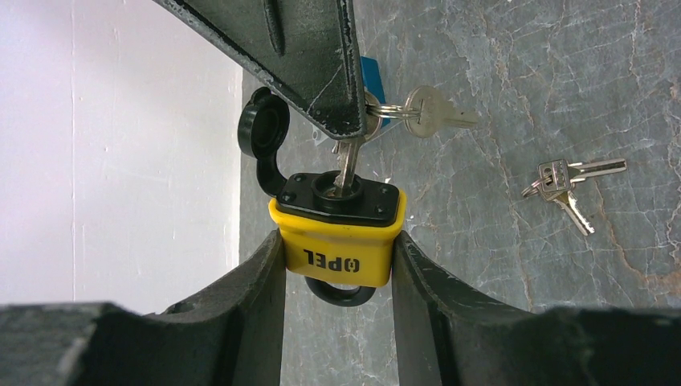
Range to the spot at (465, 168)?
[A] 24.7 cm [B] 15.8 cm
A
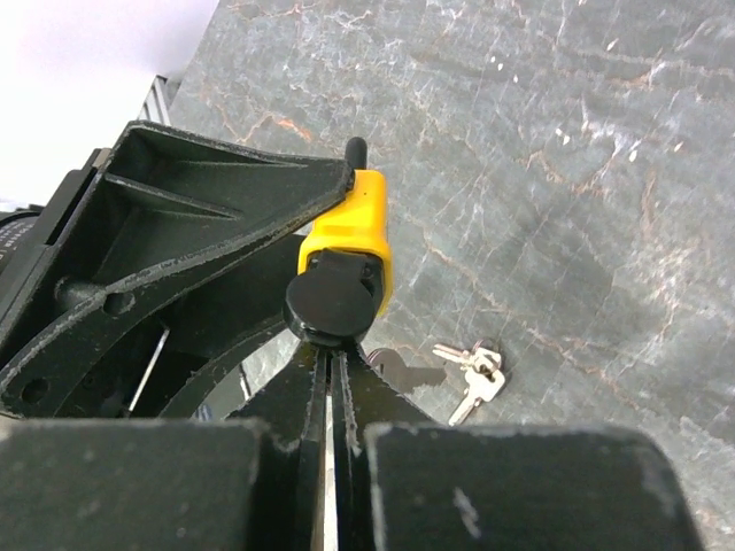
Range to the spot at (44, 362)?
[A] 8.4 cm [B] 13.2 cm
B
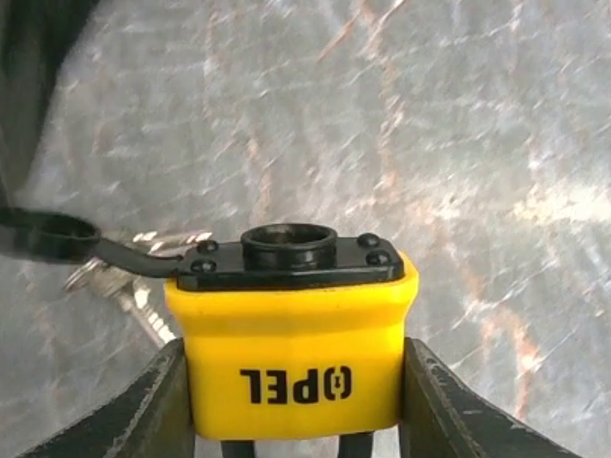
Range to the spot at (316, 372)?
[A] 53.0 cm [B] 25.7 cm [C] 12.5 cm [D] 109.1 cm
C
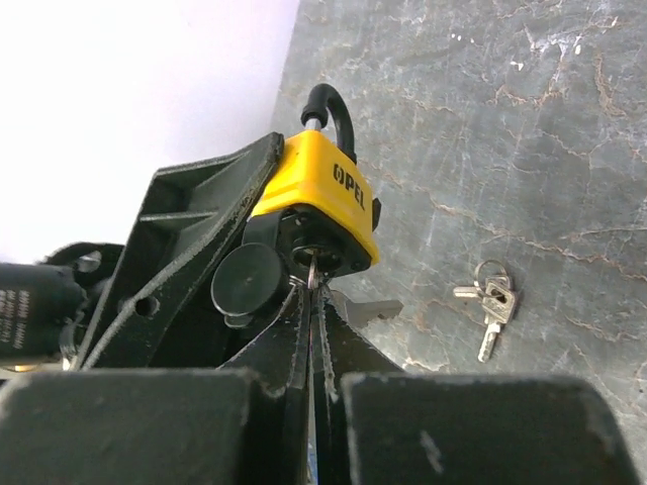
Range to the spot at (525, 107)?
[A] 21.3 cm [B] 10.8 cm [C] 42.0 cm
A
